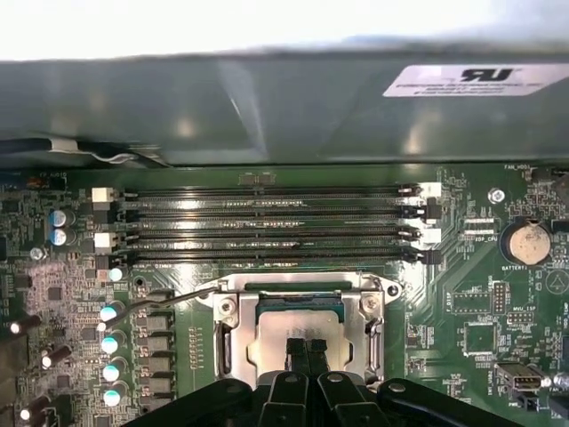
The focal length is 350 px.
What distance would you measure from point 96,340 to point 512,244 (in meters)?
0.211

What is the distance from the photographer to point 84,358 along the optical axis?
0.579 feet

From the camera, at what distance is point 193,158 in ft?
0.529

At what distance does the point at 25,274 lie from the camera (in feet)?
0.573

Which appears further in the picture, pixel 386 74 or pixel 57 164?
pixel 57 164

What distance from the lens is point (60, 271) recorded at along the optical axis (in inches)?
6.87

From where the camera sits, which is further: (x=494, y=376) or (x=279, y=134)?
(x=494, y=376)

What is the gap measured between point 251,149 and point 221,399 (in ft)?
0.284

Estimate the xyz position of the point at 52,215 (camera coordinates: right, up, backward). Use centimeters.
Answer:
(-10.9, 0.1, -16.5)

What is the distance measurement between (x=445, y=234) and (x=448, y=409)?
0.097 metres

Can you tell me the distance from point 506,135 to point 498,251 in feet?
0.277

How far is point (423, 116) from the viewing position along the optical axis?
0.292 feet

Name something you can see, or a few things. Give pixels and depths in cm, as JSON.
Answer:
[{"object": "lowered cpu cover", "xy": [228, 342], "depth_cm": 17.2}]

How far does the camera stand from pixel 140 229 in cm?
17.1

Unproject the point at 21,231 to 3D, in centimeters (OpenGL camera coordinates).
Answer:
(-13.0, -0.7, -17.4)

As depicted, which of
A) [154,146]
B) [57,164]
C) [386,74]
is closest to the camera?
[386,74]

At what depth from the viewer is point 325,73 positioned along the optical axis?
6.1cm

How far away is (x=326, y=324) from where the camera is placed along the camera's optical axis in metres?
0.168
